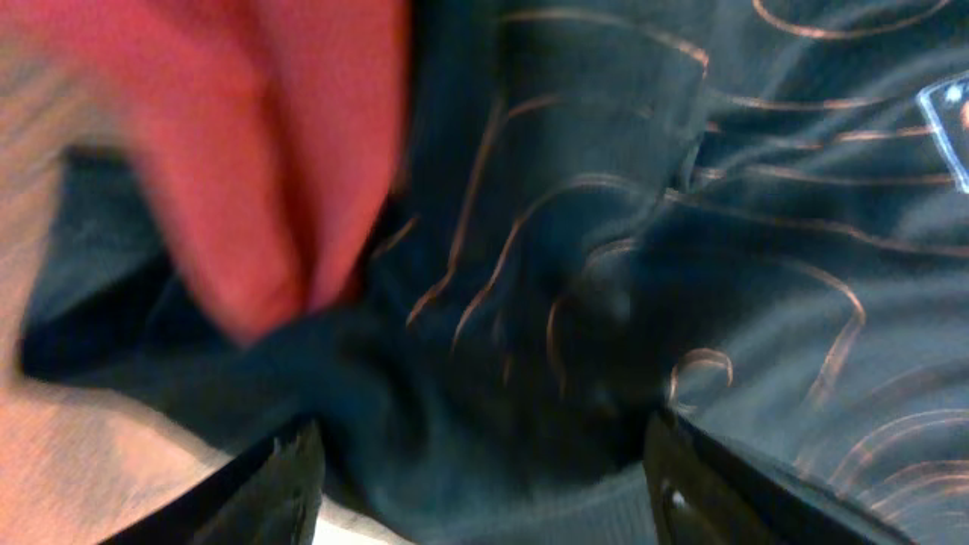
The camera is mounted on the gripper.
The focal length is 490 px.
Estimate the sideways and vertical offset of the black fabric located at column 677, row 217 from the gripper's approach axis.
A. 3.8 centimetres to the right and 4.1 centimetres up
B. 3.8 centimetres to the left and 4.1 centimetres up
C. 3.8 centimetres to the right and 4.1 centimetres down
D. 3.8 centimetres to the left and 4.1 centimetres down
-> A. 3.8 centimetres to the right and 4.1 centimetres up
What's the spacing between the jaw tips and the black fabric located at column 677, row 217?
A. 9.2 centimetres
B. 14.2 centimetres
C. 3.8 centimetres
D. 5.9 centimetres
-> D. 5.9 centimetres
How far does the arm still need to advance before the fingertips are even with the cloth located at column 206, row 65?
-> 1.8 centimetres
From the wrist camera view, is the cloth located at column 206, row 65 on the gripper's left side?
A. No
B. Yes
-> B. Yes
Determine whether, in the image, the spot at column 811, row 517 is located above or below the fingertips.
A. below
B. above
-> A. below
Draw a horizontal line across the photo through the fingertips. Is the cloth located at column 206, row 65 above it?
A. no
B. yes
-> B. yes
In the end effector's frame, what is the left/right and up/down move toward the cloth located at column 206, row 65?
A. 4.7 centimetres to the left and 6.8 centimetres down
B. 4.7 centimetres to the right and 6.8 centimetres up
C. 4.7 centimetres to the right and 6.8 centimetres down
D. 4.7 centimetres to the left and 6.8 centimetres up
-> D. 4.7 centimetres to the left and 6.8 centimetres up
